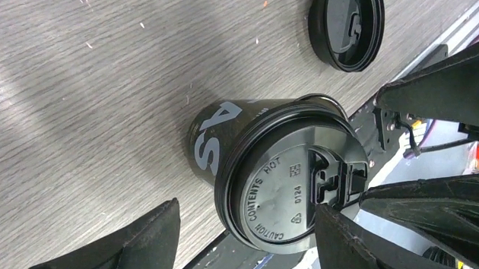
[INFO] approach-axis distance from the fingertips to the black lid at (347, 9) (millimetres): 227
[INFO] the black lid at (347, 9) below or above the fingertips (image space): above
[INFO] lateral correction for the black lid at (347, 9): right
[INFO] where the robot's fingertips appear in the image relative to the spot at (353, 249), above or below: above
